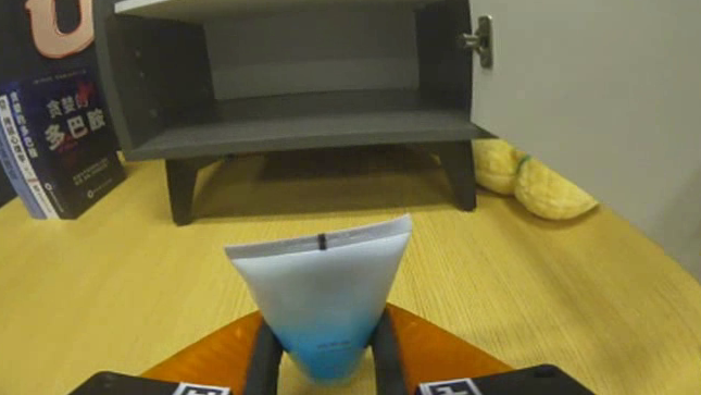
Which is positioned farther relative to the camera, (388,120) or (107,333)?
(388,120)

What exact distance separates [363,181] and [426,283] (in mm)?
227

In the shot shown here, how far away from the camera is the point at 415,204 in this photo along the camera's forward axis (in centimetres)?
43.0

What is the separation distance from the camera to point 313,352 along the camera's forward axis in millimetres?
121

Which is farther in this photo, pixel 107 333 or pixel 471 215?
pixel 471 215

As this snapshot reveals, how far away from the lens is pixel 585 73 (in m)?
0.170

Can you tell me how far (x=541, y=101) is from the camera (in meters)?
0.230

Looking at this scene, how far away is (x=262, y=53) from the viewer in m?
0.590

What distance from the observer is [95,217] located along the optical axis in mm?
422

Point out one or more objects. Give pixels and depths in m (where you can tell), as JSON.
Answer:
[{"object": "small grey cabinet", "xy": [283, 133], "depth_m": 0.370}, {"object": "yellow plush toy", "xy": [534, 183]}, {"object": "white-and-blue squeeze tube", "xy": [322, 292], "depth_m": 0.096}, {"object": "dark blue book", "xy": [55, 144], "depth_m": 0.378}, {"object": "wooden table", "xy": [55, 297], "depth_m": 0.266}]

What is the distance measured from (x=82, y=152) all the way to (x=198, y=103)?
21.7 centimetres

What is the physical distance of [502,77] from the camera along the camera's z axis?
0.286 meters

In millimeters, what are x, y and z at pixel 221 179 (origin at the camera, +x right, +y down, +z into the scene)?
(-188, -31, 495)

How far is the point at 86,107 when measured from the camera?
44.3 centimetres

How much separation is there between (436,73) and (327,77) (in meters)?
0.213

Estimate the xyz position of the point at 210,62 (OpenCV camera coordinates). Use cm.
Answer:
(-25.7, -28.8, 58.1)

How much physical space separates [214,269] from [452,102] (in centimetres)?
39.4

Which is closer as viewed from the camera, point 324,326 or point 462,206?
point 324,326
